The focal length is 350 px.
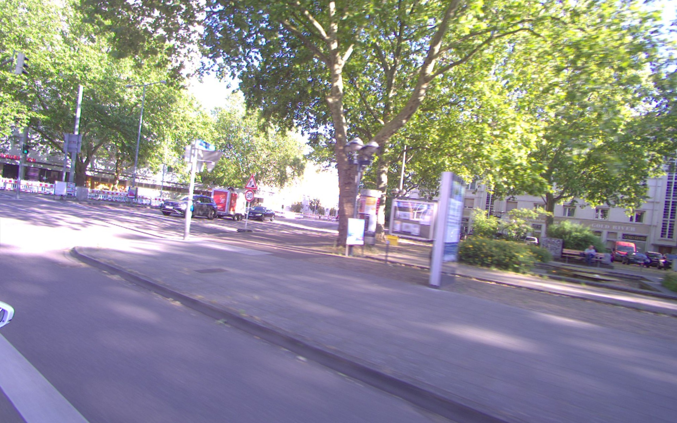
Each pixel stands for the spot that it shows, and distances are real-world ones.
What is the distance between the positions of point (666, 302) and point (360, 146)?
9503 millimetres

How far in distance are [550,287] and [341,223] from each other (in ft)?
24.6

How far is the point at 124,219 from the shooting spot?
16482 millimetres

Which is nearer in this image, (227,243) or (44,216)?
(227,243)

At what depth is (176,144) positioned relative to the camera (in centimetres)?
5144

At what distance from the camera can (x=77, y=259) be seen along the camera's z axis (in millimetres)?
7092

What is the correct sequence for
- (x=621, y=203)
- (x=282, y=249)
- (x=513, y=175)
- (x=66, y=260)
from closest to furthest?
(x=66, y=260), (x=282, y=249), (x=513, y=175), (x=621, y=203)

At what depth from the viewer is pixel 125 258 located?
715 cm

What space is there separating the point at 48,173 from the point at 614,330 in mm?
61497

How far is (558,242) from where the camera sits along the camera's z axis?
21.9 meters

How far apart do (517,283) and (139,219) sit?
16.9 meters

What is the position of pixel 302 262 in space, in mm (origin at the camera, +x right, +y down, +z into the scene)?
(-960, 1032, 8976)

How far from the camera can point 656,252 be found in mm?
45557

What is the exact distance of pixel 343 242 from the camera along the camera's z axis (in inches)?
548

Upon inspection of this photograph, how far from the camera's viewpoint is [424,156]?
2697cm

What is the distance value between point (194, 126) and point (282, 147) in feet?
45.7

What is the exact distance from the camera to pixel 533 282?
10179 mm

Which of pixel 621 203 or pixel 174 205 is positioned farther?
pixel 621 203

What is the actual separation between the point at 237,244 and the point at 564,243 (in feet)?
67.4

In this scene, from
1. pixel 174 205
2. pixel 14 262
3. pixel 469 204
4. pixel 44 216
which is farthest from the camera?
pixel 469 204

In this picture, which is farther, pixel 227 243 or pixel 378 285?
pixel 227 243

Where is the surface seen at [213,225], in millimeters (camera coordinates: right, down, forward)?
(-7610, 261, 20841)

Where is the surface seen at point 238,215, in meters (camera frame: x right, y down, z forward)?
(-8.64, -0.46, 29.49)
